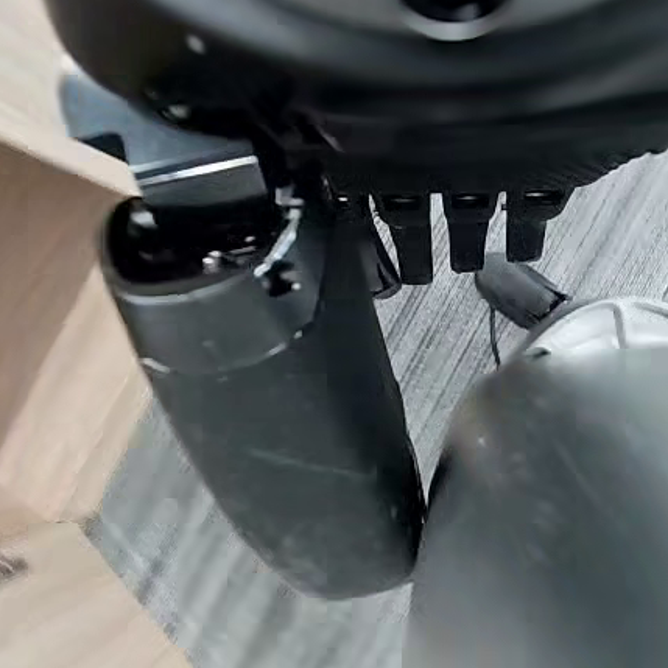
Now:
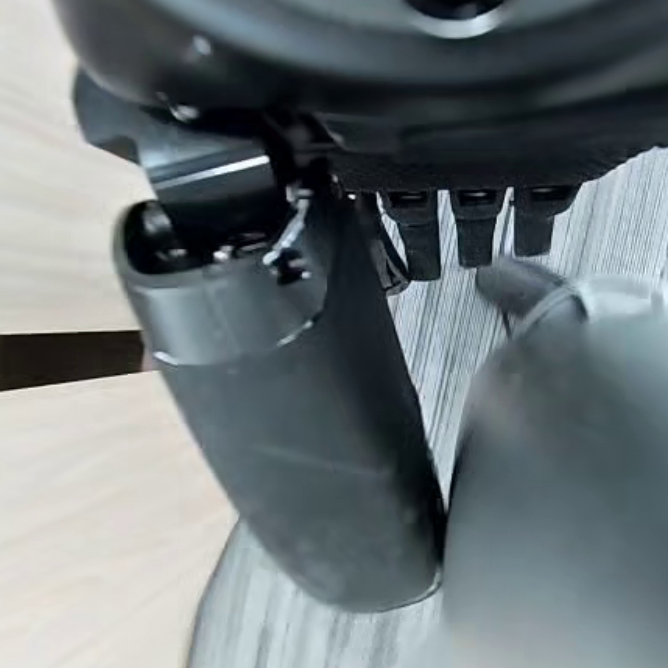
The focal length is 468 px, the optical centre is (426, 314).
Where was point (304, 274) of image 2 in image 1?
moved
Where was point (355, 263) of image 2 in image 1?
on the gripper
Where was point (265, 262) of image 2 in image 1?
moved
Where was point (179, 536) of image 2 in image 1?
[83, 435]
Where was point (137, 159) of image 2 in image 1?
on the gripper
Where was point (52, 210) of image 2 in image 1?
hidden
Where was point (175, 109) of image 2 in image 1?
on the gripper
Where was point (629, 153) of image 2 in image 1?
on the gripper
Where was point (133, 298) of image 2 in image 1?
on the gripper
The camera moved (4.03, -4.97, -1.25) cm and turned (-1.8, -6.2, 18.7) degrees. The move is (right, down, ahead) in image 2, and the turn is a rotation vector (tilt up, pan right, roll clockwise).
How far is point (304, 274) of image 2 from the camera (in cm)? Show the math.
Same point in image 1: it moved, so can't triangulate
Depth by eye ≈ 5.6 cm
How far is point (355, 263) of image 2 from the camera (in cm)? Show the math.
Same point in image 1: it moves with the camera, so can't triangulate
Depth by eye ≈ 6.4 cm
